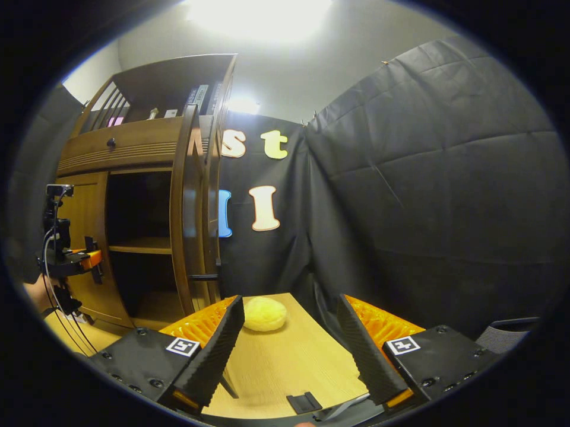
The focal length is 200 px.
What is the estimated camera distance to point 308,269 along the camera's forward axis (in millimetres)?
1158

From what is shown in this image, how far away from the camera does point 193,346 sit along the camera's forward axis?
0.060 m

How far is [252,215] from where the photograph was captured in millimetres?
1202

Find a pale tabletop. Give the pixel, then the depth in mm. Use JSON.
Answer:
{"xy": [289, 356], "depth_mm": 423}

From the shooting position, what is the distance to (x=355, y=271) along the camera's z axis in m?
0.848

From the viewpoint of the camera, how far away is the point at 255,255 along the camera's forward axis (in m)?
1.191

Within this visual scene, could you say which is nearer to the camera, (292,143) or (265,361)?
(265,361)

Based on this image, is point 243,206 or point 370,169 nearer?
point 370,169

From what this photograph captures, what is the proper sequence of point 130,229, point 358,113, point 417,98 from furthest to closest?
point 358,113, point 130,229, point 417,98

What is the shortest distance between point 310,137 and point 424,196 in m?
1.016

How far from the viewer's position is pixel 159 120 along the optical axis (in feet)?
1.219

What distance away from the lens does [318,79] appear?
4.270 feet

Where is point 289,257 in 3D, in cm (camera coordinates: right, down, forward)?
(3.0, 33.6, 126.5)

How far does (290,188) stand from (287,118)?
0.761m

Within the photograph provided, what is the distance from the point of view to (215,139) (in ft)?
1.474

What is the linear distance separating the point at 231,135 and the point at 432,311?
1518 millimetres

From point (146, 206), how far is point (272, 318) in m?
0.707

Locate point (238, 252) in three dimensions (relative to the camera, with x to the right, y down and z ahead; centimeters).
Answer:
(-29.5, 27.7, 115.7)
